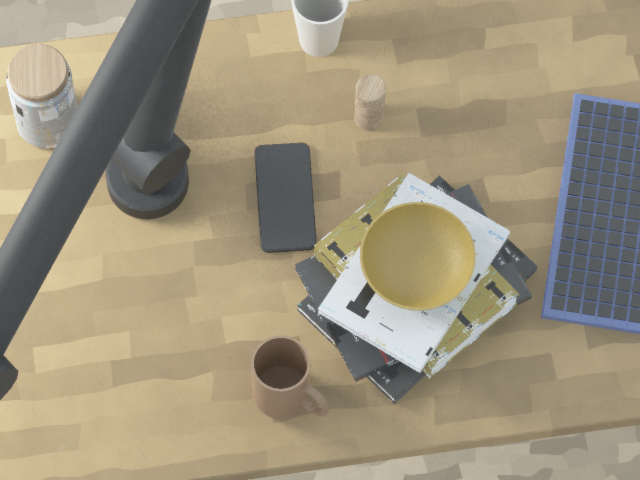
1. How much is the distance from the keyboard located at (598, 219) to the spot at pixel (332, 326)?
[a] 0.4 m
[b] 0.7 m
[a]
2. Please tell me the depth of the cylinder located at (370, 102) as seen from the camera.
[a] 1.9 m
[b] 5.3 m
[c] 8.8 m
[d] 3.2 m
[d]
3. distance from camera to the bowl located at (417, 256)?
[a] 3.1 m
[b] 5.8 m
[a]
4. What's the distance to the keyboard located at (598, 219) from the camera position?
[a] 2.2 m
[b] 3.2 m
[b]
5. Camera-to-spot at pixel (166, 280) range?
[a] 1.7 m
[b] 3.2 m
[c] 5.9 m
[b]
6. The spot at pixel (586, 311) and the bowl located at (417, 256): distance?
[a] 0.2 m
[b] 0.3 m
[a]
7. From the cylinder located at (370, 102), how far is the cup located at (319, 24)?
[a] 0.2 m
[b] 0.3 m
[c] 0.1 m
[c]
